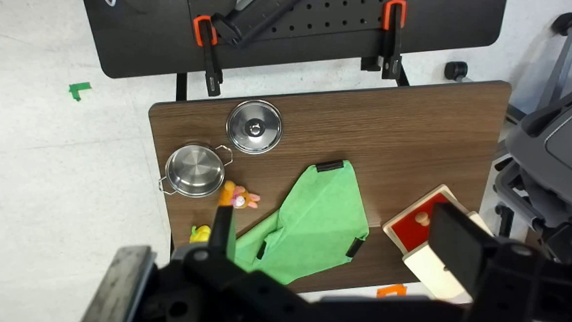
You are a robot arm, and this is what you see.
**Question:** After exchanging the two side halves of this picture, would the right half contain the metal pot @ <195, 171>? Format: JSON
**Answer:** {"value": "yes"}

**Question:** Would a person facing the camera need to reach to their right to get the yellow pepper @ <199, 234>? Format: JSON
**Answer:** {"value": "yes"}

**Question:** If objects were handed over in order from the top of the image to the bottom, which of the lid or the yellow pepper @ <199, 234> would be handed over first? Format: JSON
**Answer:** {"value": "the lid"}

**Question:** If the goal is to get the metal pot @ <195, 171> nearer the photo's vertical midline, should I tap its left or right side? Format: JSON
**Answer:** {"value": "left"}

